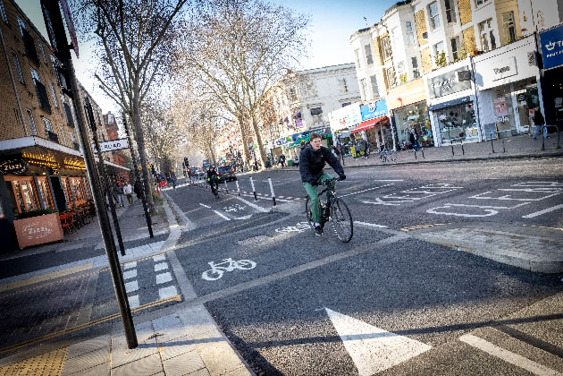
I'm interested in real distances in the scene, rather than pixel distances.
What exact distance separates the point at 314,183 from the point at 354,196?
229 inches

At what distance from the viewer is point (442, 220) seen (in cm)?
701

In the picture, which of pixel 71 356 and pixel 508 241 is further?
pixel 508 241

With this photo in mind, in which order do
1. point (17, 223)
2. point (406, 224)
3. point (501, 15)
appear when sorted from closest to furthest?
point (406, 224), point (17, 223), point (501, 15)

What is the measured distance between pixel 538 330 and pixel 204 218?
1204 cm

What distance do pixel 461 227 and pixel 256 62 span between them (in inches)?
1532

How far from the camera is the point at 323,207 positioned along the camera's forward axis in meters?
6.96

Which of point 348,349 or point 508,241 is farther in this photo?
point 508,241

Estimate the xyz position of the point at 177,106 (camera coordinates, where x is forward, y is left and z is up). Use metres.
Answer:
(42.25, 12.23, 9.61)

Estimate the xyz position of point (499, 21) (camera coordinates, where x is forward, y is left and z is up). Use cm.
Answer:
(2281, -1381, 1057)

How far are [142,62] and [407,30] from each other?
78.4 feet

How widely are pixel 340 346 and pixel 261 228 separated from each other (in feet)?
20.6

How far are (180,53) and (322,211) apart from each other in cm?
2898

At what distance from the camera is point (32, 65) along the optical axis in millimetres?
23281

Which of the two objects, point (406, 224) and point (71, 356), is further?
point (406, 224)

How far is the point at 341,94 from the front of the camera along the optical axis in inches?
2016

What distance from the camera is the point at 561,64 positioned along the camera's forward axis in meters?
18.9

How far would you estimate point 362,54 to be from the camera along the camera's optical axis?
37875 millimetres

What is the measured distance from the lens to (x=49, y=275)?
8367 millimetres

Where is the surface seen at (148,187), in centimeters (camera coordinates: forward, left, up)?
(1622, 599, 2)

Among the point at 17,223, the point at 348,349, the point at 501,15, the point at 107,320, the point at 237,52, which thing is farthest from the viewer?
the point at 237,52

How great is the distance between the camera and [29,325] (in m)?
5.17

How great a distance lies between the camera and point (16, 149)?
12.9 metres
